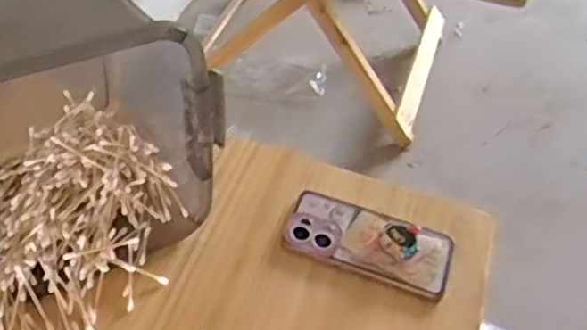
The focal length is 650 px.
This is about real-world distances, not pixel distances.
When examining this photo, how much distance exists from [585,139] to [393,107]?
1.703ft

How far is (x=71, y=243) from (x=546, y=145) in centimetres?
138.7

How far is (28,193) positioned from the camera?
0.63 m

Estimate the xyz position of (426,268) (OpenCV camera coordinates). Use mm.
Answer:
(128, 101, 669)

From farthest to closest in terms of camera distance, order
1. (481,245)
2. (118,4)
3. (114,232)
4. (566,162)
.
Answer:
(566,162) → (481,245) → (114,232) → (118,4)

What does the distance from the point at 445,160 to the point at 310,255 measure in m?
1.11

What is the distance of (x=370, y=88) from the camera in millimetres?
1524

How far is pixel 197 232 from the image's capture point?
67.8 cm

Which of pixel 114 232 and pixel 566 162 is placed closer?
pixel 114 232

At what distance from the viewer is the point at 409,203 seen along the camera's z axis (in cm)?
72.8

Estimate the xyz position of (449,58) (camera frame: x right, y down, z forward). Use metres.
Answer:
(0.420, -0.294, 1.852)

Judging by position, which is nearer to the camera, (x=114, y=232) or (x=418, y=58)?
(x=114, y=232)

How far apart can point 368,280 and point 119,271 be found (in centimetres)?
24.4

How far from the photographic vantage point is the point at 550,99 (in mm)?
1798

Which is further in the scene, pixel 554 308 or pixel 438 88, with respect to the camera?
pixel 438 88

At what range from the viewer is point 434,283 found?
0.66 metres

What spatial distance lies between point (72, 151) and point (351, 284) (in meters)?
0.31

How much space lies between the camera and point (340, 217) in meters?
0.71

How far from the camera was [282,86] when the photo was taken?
72.19 inches

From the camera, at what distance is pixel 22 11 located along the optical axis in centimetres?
56.4

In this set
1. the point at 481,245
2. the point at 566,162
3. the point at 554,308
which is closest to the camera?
the point at 481,245

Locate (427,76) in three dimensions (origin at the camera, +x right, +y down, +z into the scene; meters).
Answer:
(0.334, -0.226, 1.706)

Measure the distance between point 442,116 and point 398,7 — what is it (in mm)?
450
